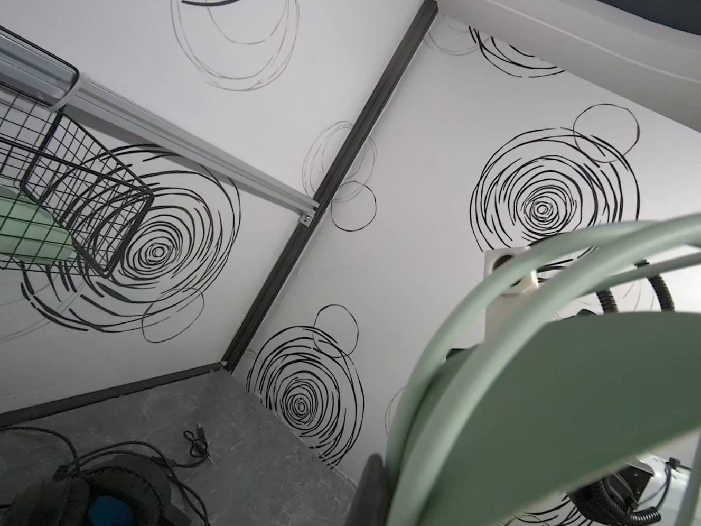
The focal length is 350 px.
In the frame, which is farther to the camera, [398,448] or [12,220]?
[12,220]

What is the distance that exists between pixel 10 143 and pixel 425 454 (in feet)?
1.59

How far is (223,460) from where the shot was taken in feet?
2.11

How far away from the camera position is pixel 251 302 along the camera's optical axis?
89.8cm

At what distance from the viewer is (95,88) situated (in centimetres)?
40.6

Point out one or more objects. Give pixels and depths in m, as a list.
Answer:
- black headphones (112, 514): 0.430 m

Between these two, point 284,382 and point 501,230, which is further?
point 284,382

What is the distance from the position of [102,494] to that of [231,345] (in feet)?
1.65

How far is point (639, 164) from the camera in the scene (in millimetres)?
630

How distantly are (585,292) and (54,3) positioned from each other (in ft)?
1.67

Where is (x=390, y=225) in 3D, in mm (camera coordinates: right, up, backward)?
(97, 81, -821)

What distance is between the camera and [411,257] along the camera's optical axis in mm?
794

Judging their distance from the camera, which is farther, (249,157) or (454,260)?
(454,260)

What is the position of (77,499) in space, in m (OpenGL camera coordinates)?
(-0.265, -0.218, -0.387)

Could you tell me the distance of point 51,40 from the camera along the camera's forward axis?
0.39 m

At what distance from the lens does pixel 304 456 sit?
74.8 cm

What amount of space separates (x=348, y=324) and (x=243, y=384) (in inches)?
12.44

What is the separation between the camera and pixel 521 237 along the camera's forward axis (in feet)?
2.31
